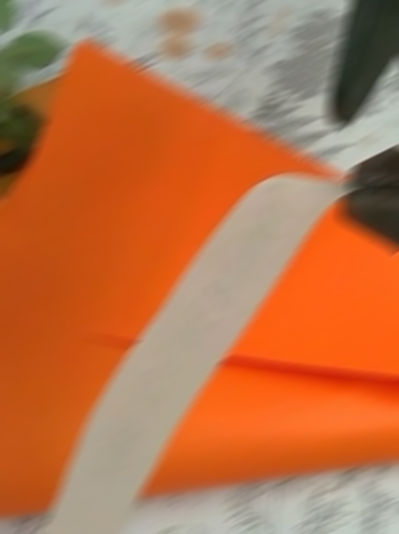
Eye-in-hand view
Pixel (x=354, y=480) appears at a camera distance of 14.9 inches.
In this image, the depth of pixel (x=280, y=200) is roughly 6.1 inches.
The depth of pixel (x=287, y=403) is 13.9 inches.
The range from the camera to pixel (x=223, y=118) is 17.7 inches.
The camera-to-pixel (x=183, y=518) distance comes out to 14.4 inches.
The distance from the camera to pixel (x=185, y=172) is 16.8 inches.
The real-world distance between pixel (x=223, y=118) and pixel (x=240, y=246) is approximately 11.9 inches.
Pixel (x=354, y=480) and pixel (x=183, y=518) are 3.9 inches apart.
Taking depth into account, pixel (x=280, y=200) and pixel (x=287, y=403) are 8.6 inches apart.
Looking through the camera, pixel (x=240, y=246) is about 6.4 inches away.
